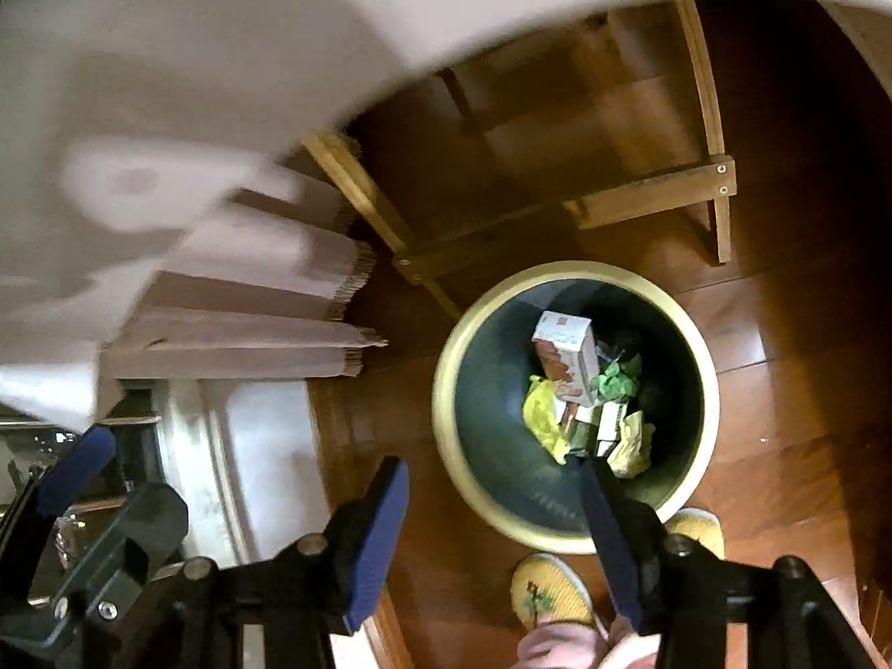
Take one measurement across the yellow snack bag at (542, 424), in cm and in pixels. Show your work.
True size ≈ 10.7 cm
Edges: (530, 376), (552, 458)
Apparent size = √((552 − 530)² + (458 − 376)²) = 85 px
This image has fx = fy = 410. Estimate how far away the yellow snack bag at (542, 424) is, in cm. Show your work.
Distance = focal length × true size / apparent size = 410 × 10.7 / 85 = 51.6 cm
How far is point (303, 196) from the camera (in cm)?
54.6
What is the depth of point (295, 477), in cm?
59.7
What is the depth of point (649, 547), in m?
0.075
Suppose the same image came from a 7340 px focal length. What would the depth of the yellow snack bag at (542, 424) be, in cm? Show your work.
Distance = focal length × true size / apparent size = 7340 × 10.7 / 85 = 924.0 cm
